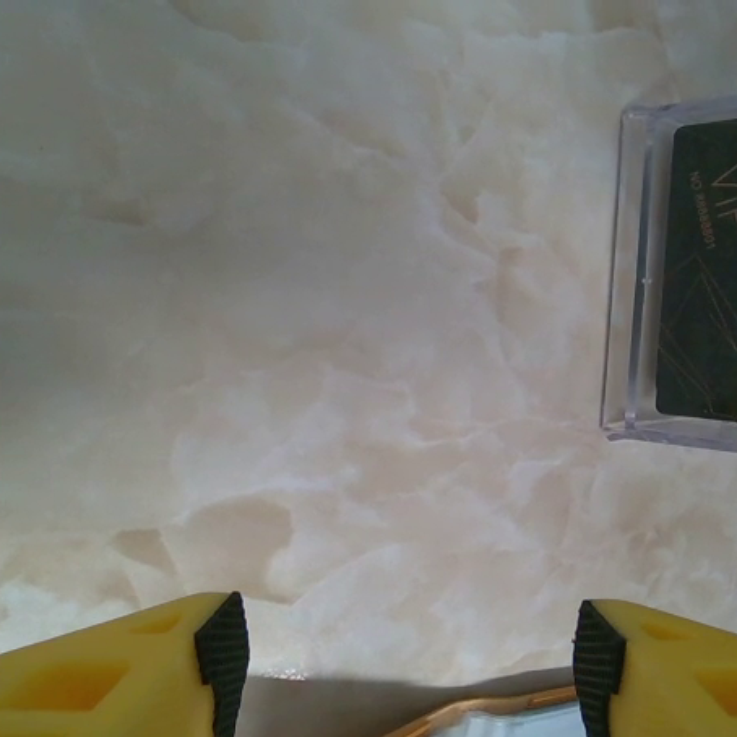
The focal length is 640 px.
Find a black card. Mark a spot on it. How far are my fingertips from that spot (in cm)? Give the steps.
Where the fingertips would meet: at (411, 628), depth: about 9.4 cm
Black card: at (726, 166), depth: about 18.8 cm
Forward = object depth - fingertip depth = 18.8 - 9.4 = 9.4 cm
Right of the fingertips: about 9.4 cm
Down from the fingertips: about -10.2 cm
Total distance = sqrt(forward^2 + right^2 + down^2) = sqrt(9.4^2 + 9.4^2 + (-10.2)^2) = 16.8 cm
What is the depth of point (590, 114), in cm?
19.3
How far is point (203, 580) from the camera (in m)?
0.146
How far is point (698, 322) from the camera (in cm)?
19.5
